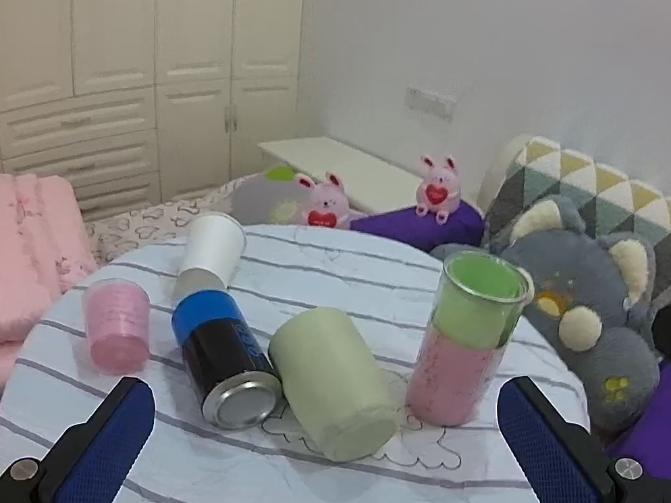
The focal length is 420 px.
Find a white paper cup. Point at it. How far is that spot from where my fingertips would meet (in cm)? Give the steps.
Where the fingertips would meet: pixel (322, 369), depth ≈ 13.1 cm
White paper cup: pixel (217, 238), depth ≈ 44.3 cm
Forward = object depth - fingertip depth = 44.3 - 13.1 = 31.2 cm
Right of the fingertips ≈ -11.4 cm
Down from the fingertips ≈ -5.9 cm
Straight-line distance = √(forward² + right² + down²) = √(31.2² + (-11.4)² + (-5.9)²) = 33.7 cm
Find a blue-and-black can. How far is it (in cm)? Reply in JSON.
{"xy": [236, 381], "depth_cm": 28.3}
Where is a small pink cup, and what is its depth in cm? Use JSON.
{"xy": [116, 305], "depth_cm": 33.4}
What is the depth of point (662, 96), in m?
0.76
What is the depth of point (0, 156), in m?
1.42
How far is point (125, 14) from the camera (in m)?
1.48
